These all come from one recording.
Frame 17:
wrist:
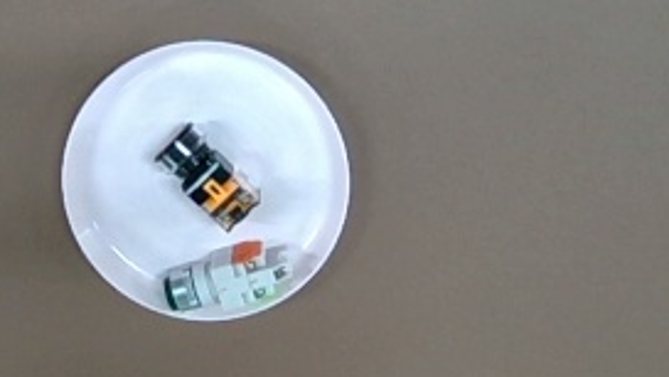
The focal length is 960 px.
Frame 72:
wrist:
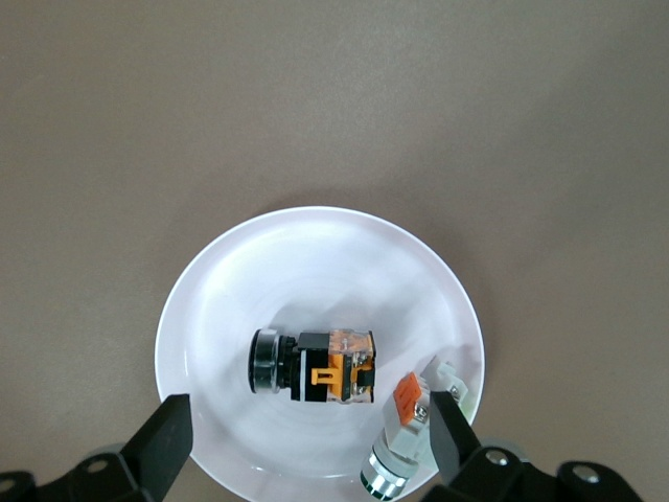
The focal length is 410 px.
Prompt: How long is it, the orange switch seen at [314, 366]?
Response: Roughly 66 mm at its longest.

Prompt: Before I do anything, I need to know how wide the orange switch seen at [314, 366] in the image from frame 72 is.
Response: Somewhere near 36 mm.

